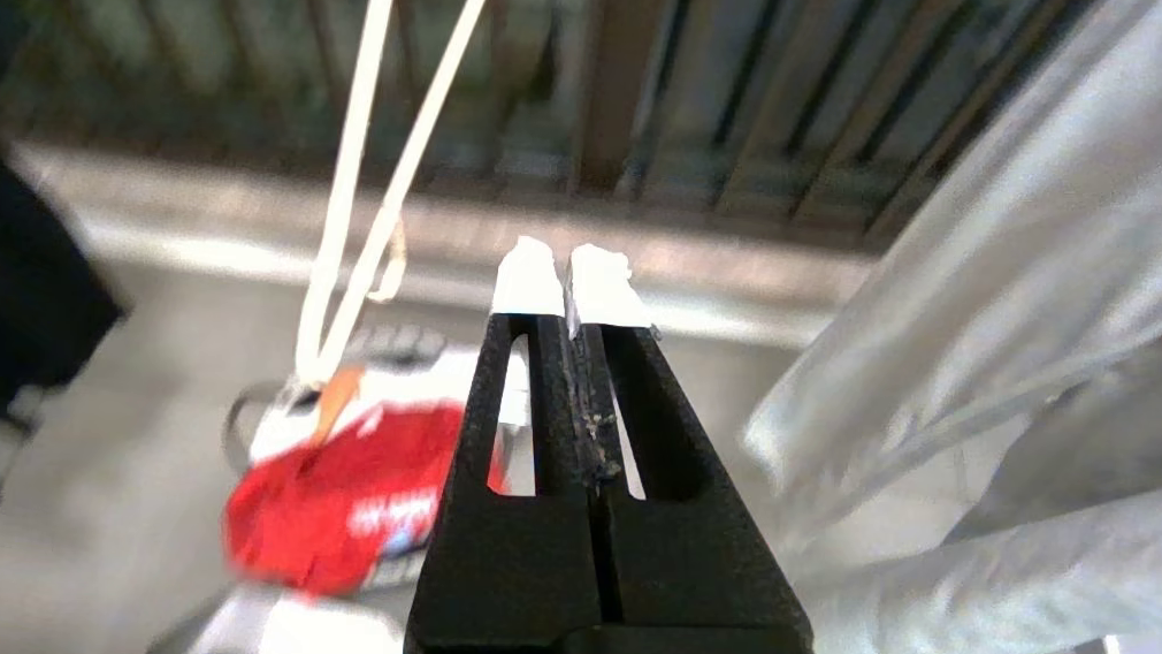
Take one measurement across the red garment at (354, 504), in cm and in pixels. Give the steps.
Physical size ≈ 17.4 cm
Edges: (326, 443), (379, 556)
Apparent size = √((379 − 326)² + (556 − 443)²) = 125 px
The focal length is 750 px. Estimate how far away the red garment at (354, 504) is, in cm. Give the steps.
Depth = focal length × physical size ÷ apparent size = 750 × 17.4 ÷ 125 = 104.4 cm
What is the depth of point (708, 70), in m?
1.032
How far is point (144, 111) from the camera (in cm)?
131.6
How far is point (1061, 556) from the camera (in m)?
0.458
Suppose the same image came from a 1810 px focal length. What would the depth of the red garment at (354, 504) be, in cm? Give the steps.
Depth = focal length × physical size ÷ apparent size = 1810 × 17.4 ÷ 125 = 252.0 cm
